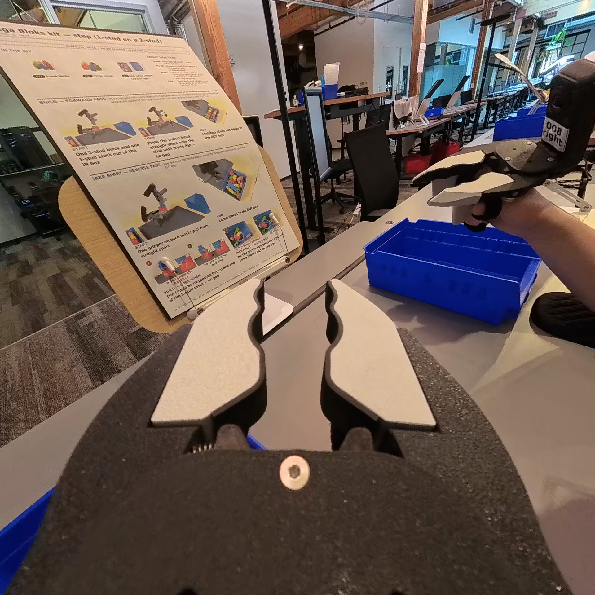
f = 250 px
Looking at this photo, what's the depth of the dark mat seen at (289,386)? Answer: Approximately 41.4 centimeters.
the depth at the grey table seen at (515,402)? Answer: The grey table seen at (515,402) sits about 33.9 centimeters away.
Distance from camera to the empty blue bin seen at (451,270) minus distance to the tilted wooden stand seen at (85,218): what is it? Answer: The gap is 13.4 centimeters.
